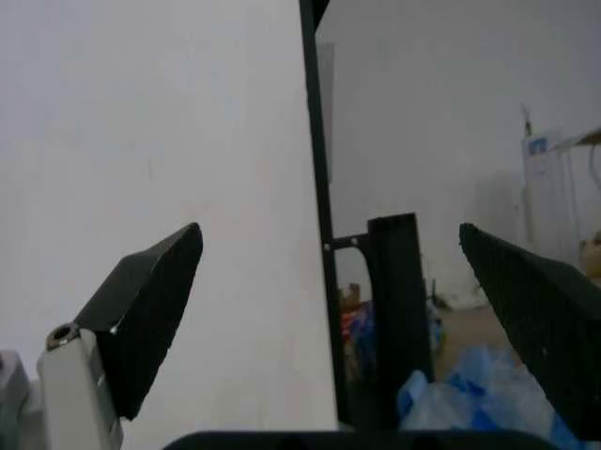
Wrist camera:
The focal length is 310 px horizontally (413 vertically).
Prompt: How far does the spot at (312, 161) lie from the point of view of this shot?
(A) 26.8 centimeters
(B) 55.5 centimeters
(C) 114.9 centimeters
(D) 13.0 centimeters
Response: (B) 55.5 centimeters

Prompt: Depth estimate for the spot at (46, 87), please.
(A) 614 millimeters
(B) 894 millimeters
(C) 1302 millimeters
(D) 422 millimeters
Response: (D) 422 millimeters

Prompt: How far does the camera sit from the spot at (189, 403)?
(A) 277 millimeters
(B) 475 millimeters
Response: (B) 475 millimeters

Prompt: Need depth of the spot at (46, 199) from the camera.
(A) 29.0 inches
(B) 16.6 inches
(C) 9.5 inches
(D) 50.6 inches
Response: (B) 16.6 inches

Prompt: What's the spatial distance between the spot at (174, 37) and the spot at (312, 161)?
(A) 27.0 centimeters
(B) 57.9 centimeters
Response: (A) 27.0 centimeters

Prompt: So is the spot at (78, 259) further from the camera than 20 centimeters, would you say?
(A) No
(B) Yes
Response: (B) Yes

